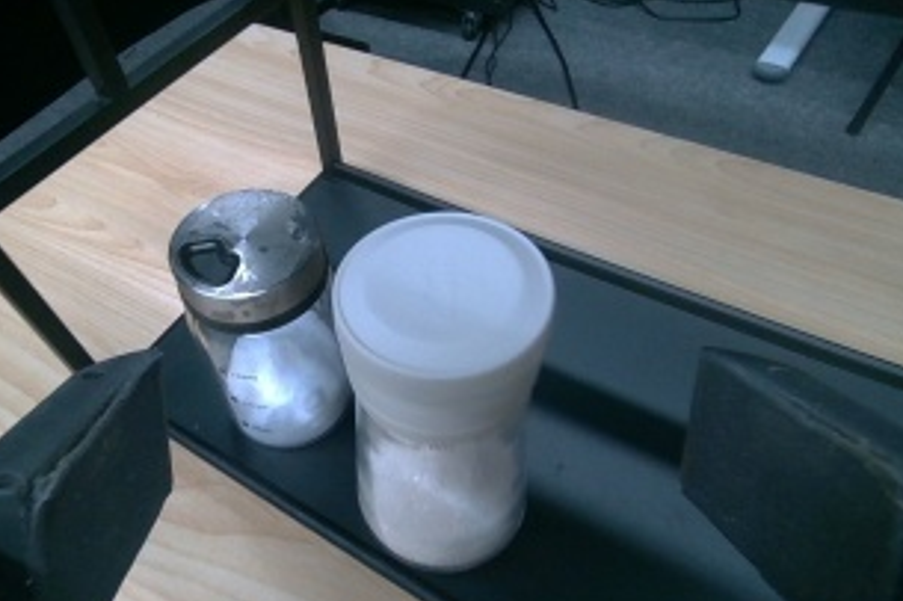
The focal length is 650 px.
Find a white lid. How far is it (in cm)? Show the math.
Position in the image: (445, 288)
Edge pixels: (444, 214), (444, 430)
Size in the image = 430 − 214 = 216 px
Physical size ≈ 5.8 cm
Depth = focal length × physical size ÷ size in the image = 650 × 5.8 ÷ 216 = 17.5 cm
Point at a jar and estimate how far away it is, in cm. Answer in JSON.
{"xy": [247, 262], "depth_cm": 21.7}
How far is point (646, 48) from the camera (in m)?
1.699
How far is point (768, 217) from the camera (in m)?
0.368
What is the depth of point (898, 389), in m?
0.282
